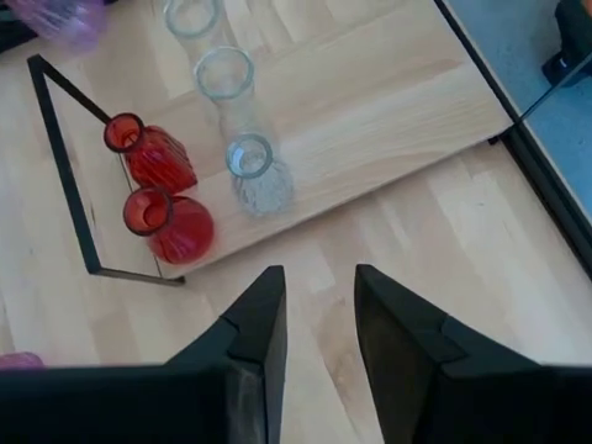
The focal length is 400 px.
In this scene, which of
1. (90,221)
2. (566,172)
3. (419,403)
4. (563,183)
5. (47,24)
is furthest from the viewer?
(566,172)

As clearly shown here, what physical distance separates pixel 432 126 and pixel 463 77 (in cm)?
6.7

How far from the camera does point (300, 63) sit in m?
0.46

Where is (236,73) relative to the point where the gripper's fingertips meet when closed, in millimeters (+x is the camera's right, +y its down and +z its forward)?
(-51, -133, 197)

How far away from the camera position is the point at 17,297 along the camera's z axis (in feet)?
1.52

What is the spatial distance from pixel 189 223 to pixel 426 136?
0.26 meters

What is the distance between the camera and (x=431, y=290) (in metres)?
0.44

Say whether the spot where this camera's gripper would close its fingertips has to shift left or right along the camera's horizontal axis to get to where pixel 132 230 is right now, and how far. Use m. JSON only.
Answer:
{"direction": "left", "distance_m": 0.138}

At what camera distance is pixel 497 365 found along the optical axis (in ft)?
0.20

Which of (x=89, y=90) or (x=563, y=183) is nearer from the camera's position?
(x=563, y=183)

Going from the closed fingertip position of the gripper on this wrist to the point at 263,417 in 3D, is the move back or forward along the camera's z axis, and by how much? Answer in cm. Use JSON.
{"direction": "back", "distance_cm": 4.1}

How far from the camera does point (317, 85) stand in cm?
45.4

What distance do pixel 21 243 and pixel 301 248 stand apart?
348mm

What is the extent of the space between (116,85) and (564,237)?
566mm

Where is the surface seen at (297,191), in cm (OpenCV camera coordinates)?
(0.1, -3.2, 42.6)

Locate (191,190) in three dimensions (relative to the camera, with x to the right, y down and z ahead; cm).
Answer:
(-11.4, -3.5, 43.4)

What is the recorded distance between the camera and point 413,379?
0.07 meters

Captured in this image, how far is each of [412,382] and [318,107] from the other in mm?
407

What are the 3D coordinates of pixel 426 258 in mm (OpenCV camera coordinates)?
(142, 40, 445)

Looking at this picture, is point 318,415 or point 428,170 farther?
point 428,170

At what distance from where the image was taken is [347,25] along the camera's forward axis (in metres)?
0.47

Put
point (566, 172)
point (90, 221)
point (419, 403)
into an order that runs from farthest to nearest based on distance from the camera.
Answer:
point (566, 172) → point (90, 221) → point (419, 403)

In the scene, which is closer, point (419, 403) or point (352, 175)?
point (419, 403)

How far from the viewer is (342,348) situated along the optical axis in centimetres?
43.0

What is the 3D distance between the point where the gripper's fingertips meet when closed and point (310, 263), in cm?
34.4

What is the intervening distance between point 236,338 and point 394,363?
32 mm

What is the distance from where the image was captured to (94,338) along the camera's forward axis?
447mm
